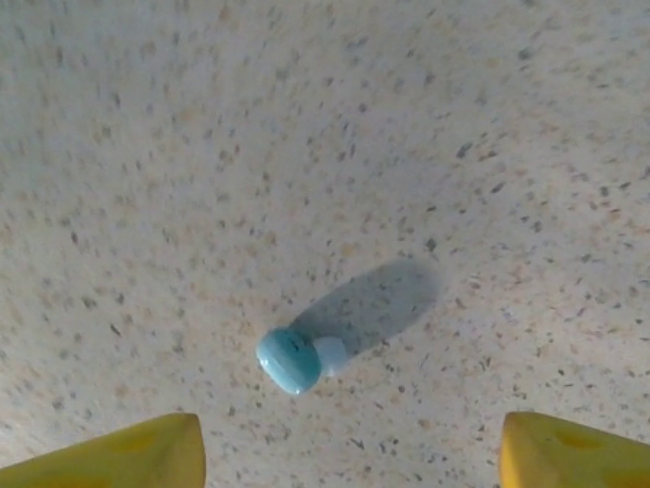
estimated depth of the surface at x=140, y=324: 18.4 cm.
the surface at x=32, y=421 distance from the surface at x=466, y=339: 14.2 cm.
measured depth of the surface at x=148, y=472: 7.2 cm.
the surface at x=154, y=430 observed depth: 8.4 cm.
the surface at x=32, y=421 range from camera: 18.6 cm.
